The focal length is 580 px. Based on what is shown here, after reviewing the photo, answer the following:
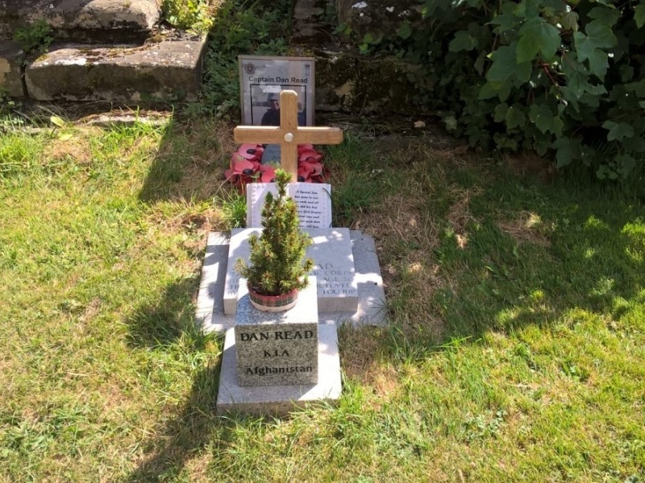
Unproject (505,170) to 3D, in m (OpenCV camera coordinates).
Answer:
(1.29, -0.50, 4.06)

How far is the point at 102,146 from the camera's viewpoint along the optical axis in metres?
4.17

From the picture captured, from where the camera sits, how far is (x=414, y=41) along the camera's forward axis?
4332 millimetres

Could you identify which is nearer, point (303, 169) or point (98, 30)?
point (303, 169)

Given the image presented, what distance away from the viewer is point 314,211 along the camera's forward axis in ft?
11.9

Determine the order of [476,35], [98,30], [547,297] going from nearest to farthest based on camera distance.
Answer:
[547,297]
[476,35]
[98,30]

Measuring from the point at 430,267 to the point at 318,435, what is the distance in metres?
1.31

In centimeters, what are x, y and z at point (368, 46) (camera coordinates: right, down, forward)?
(36, -151, 444)

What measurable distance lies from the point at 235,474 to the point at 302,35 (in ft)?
11.5

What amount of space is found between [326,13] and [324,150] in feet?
4.87

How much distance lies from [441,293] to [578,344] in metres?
0.72

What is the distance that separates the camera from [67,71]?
14.5 ft

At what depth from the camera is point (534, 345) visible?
288cm

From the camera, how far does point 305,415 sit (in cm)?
254

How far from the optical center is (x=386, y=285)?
3291 mm

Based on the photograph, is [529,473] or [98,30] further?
[98,30]

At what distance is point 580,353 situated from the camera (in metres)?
2.83

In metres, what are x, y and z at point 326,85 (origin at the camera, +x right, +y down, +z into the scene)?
(0.03, -1.20, 4.41)

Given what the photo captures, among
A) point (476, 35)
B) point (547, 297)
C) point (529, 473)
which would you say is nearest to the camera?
point (529, 473)

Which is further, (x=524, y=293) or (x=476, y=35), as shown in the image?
(x=476, y=35)

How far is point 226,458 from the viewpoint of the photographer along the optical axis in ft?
7.82

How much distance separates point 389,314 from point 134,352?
1325 millimetres

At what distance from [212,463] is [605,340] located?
1989mm
